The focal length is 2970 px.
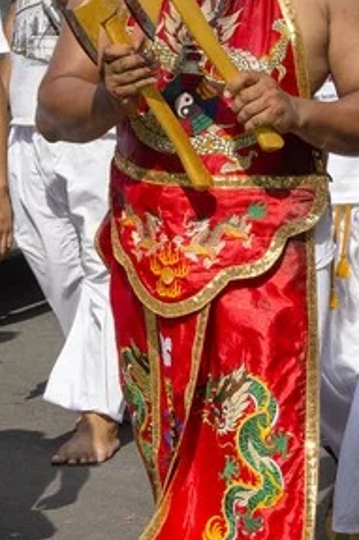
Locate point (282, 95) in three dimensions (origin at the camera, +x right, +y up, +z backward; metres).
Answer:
(0.20, 0.35, -5.87)

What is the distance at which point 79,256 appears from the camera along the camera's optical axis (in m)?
10.6

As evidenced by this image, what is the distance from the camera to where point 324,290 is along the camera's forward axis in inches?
279

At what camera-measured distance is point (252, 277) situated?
20.5 ft

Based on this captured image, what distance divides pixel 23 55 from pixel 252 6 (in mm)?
3810

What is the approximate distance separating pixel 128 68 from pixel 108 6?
5.4 inches

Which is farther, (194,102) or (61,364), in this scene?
(61,364)

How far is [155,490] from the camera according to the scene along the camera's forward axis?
6.56 metres

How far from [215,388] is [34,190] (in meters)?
4.36

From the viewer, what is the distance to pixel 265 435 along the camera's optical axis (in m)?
6.26

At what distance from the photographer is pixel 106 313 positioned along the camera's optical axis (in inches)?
406

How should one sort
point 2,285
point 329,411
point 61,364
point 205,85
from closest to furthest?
1. point 205,85
2. point 329,411
3. point 61,364
4. point 2,285

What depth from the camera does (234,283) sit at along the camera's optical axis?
625 centimetres

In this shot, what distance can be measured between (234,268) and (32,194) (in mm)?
4430

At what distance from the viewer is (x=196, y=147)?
623 centimetres

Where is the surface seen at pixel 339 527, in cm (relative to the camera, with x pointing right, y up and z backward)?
(43, -70, -807)

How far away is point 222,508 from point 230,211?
629 millimetres

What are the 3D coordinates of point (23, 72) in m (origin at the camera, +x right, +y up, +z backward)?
(-0.54, 0.69, -10.37)

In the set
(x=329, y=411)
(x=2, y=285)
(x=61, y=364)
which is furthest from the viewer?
(x=2, y=285)

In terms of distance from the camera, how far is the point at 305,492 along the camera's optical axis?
20.6ft

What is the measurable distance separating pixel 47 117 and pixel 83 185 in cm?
383

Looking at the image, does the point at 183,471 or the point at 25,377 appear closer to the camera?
the point at 183,471

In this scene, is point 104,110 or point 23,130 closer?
point 104,110
